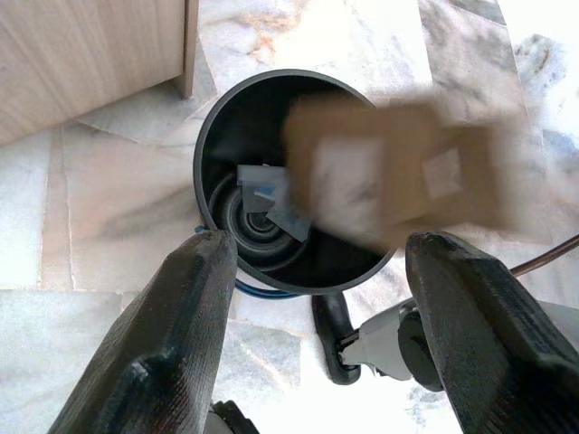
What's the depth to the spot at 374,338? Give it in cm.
49.6 centimeters

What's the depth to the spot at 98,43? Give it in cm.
44.1 centimeters

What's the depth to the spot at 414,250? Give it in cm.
9.6 centimeters

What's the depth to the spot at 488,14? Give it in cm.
102.8 centimeters

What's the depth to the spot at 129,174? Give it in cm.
65.4 centimeters

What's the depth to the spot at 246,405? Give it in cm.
63.7 centimeters

